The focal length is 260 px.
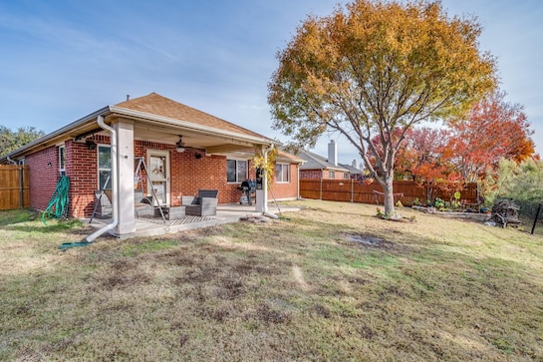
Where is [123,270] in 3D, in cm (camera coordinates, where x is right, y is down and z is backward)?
(-230, 139, -404)

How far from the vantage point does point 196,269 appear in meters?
4.18

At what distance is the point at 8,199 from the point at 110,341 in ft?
41.3

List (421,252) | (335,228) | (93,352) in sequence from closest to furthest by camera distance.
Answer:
(93,352) < (421,252) < (335,228)

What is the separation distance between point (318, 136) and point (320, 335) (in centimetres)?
961

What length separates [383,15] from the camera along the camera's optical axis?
26.9 ft

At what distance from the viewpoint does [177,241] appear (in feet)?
19.0

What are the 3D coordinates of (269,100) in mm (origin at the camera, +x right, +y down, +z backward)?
(-88, -3461, -11480)

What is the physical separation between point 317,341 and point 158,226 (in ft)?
17.0

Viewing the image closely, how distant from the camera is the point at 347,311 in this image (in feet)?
9.73

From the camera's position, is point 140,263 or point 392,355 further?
point 140,263

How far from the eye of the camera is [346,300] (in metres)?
3.24

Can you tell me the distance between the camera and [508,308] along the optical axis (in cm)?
321

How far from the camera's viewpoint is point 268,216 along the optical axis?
9.10 m

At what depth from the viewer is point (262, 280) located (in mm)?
3777

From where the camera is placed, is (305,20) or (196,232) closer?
(196,232)

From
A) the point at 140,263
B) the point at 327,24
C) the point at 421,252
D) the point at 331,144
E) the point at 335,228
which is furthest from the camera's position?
the point at 331,144

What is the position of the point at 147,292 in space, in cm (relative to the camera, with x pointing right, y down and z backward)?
(-157, 143, -333)

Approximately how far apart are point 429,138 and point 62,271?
18160mm

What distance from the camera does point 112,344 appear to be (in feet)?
7.48

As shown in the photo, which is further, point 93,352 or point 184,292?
point 184,292

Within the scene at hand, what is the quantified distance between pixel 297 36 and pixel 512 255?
30.3 feet

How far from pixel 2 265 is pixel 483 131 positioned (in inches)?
715
